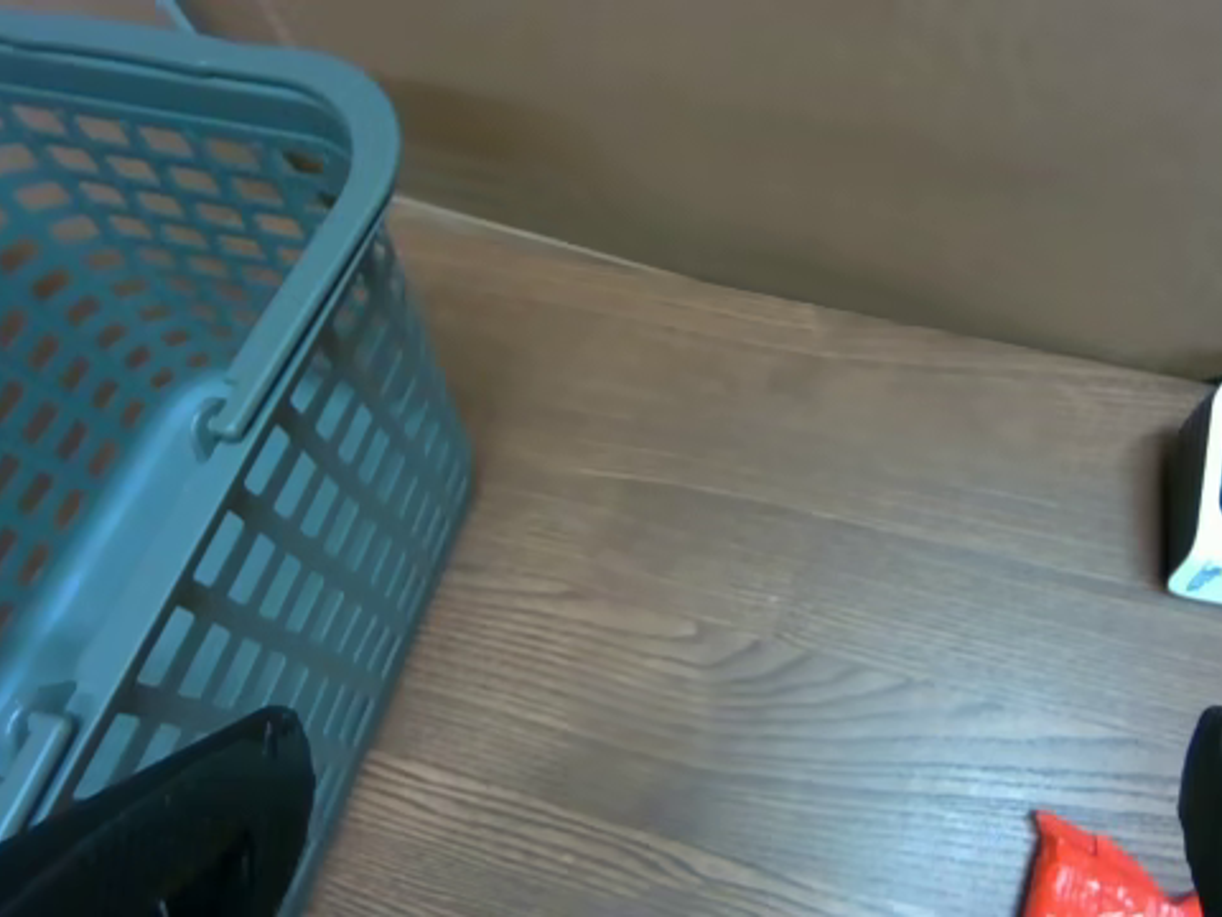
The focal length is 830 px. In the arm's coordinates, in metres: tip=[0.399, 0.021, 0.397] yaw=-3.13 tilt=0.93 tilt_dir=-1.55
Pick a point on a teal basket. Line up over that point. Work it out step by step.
Teal basket: at (225, 615)
Spot straight below the gripper: (735, 858)
Gap right in the picture ≈ -0.191 m
Gap up in the picture ≈ 0.074 m
Picture right, in the arm's axes = (cos(yaw), sin(yaw)) = (cos(-3.13), sin(-3.13)) = (-1.000, -0.012)
Picture up, in the arm's axes = (-sin(yaw), cos(yaw)) = (0.012, -1.000)
Move = gap right · picture right + gap up · picture up = -0.191 · (-1.000, -0.012) + 0.074 · (0.012, -1.000) = (0.192, -0.072) m
Goal = tip + move = (0.399, 0.021) + (0.192, -0.072) = (0.591, -0.051) m
Distance to move = √(0.192² + (-0.072)²) = 0.205 m
Lined up before moving (within 0.02 m)? 0.205 ≥ 0.02, so no
